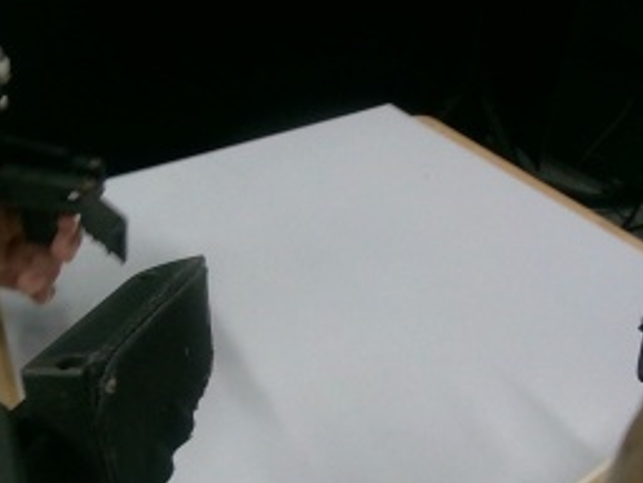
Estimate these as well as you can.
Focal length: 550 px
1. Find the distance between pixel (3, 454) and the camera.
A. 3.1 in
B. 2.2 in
B
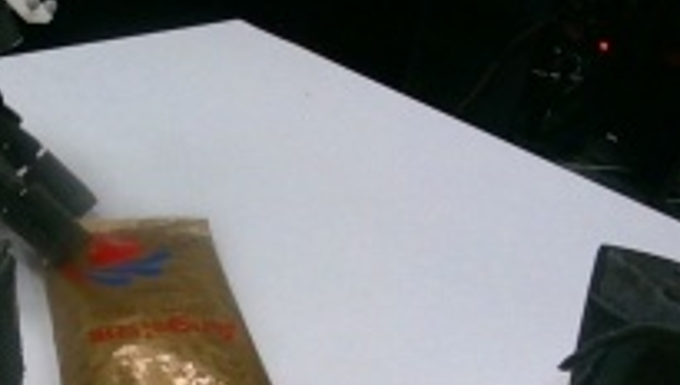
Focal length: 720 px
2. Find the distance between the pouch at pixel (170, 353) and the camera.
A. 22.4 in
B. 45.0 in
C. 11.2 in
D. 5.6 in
C
